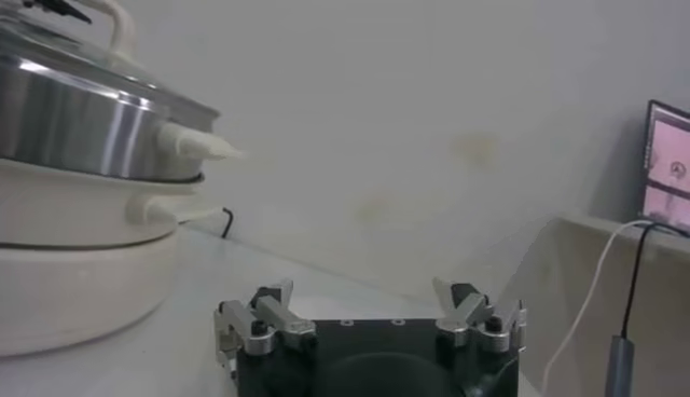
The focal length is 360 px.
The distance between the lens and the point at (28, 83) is 222 mm.
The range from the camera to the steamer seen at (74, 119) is 239 mm.
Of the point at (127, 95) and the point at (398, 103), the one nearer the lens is the point at (127, 95).
